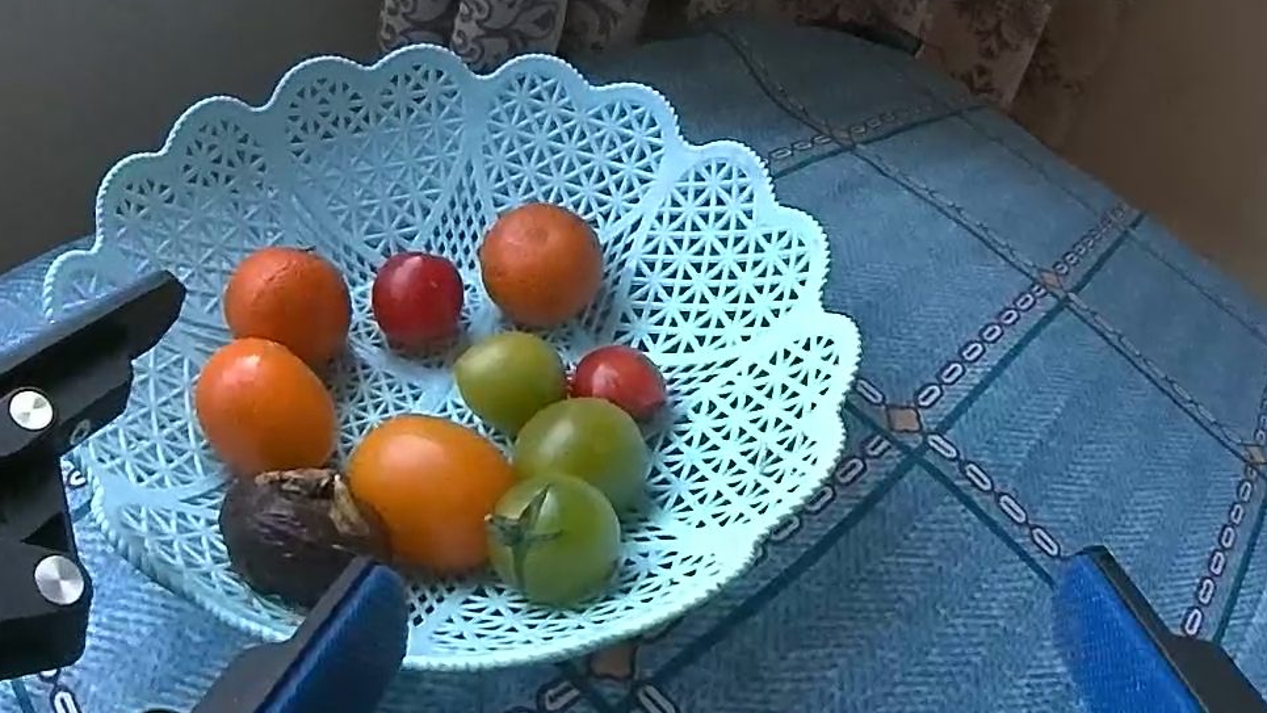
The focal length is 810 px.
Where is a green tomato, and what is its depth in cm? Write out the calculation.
Pixel: (550, 527)
Edge pixels: (487, 540), (620, 540)
Size in the image = 620 - 487 = 133 px
Real size ≈ 2.9 cm
Depth = focal length × real size / size in the image = 810 × 2.9 / 133 = 17.7 cm
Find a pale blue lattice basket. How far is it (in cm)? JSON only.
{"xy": [405, 152], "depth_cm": 26.5}
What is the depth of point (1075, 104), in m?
1.013
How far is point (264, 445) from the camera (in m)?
0.174
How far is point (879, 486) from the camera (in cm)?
24.7
